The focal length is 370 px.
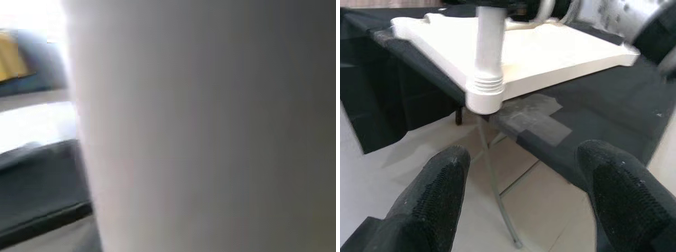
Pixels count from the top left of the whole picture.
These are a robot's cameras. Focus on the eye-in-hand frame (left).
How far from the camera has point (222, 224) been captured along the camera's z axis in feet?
0.16

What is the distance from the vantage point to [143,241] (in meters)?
0.06

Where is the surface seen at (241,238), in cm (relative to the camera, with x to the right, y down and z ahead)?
(1.0, 1.5, 4.9)

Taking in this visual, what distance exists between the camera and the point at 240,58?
0.144 ft

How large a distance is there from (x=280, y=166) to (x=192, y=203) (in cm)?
1.3

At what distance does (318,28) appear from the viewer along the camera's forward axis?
41 millimetres

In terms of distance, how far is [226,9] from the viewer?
1.70 inches

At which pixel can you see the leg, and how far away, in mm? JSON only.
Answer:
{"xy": [264, 145], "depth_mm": 46}

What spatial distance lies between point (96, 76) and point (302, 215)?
3.5 cm

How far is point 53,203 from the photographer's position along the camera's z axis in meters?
0.83

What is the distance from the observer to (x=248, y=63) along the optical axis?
1.72 inches

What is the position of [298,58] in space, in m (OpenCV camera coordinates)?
(0.015, -0.008, 0.042)

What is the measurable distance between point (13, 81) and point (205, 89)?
1.00m

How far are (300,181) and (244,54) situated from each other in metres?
0.02

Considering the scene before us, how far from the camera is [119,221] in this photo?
2.28 inches
